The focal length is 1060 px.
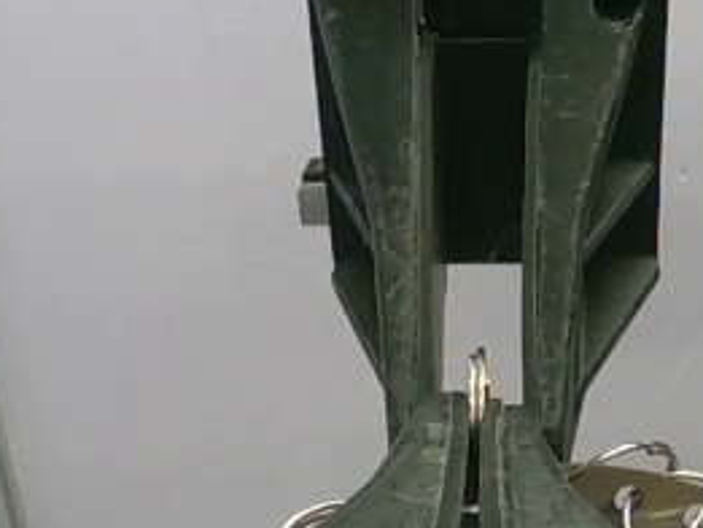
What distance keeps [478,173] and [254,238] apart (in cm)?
59.0

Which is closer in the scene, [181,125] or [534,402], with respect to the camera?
[534,402]

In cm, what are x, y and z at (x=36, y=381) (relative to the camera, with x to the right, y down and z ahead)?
(-25.7, 9.7, 90.4)

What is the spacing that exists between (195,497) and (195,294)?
0.567ft

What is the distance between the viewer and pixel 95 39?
805 millimetres

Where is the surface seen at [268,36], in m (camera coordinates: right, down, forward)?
(-0.056, -0.158, 0.756)

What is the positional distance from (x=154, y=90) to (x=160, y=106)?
1.2cm

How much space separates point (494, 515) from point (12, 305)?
0.847 metres

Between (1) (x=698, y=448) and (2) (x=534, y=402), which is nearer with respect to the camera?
(2) (x=534, y=402)

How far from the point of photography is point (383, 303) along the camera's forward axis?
0.171 metres

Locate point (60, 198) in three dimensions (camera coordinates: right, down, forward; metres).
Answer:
(-0.222, -0.050, 0.851)

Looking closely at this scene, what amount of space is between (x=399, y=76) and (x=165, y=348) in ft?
2.280

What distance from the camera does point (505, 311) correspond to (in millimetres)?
740

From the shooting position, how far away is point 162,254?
83.1 centimetres

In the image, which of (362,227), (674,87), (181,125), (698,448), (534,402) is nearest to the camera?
(534,402)

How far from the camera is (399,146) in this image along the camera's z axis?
17.8 centimetres

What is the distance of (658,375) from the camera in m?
0.713

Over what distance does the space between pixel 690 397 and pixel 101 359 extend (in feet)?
1.526

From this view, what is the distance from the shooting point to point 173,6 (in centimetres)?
77.7

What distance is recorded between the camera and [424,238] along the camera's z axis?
0.176m

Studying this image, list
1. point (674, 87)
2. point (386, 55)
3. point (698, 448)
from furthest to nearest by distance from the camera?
point (698, 448) → point (674, 87) → point (386, 55)

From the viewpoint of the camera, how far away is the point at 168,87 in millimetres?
794
